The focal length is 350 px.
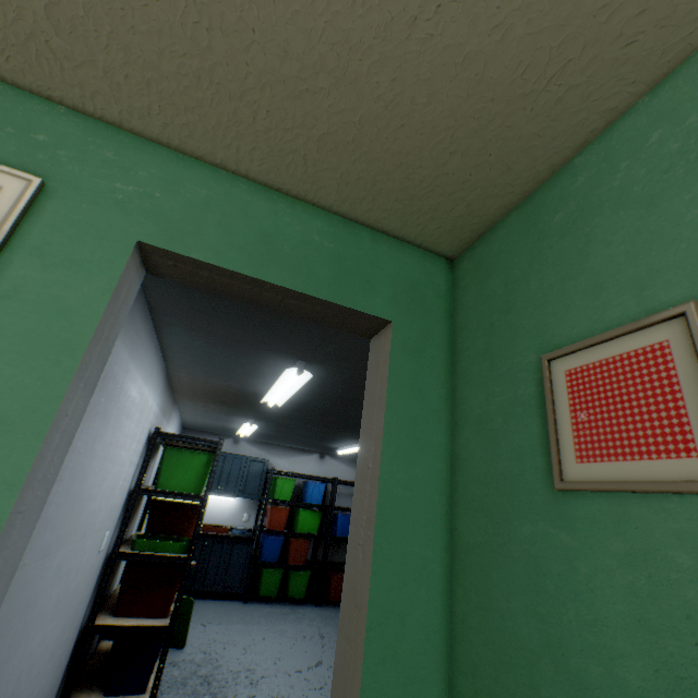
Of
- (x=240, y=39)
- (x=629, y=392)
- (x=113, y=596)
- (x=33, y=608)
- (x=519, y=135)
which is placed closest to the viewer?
(x=629, y=392)

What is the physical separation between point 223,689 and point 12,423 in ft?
11.6

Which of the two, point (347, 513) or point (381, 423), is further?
point (347, 513)

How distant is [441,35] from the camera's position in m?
0.85

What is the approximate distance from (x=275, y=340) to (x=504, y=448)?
1516mm

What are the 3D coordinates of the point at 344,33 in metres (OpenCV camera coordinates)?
(-0.01, -0.79, 0.87)

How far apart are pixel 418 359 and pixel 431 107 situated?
2.66 ft

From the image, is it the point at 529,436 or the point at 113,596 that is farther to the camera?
the point at 113,596

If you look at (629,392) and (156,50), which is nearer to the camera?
(629,392)

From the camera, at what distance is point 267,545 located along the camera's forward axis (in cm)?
575

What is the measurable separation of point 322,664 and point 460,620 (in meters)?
3.76

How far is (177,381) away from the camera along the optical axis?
134 inches

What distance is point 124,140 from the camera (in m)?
1.19

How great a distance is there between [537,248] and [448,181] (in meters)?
0.38

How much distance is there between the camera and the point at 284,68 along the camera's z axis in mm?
958

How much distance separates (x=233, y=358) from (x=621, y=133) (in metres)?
2.38

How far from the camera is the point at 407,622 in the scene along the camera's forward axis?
1.02m

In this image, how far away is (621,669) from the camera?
2.12 ft

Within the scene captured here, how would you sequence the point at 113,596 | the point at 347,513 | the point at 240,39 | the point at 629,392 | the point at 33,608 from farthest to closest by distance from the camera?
the point at 347,513, the point at 113,596, the point at 33,608, the point at 240,39, the point at 629,392

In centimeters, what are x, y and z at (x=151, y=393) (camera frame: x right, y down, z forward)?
(-153, 34, 271)

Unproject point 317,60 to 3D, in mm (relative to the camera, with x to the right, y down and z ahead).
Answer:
(-83, -770, 931)

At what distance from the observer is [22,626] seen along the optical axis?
145 centimetres

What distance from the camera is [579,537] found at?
2.54 feet
